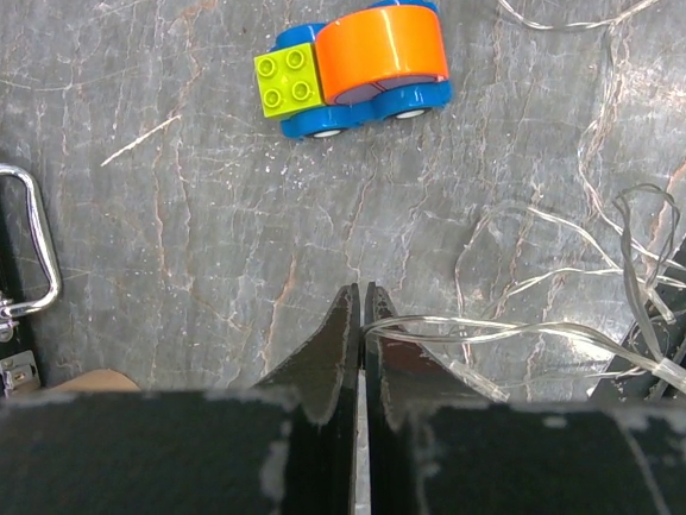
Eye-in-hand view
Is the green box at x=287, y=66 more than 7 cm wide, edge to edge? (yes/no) no
